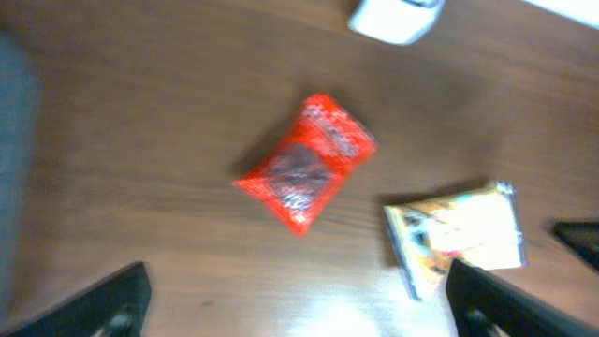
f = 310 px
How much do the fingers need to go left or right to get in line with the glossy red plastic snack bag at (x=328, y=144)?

I'd say 36 mm to the right.

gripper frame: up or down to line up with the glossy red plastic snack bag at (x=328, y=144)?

Shift down.

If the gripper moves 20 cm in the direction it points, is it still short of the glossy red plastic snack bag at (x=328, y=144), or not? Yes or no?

yes

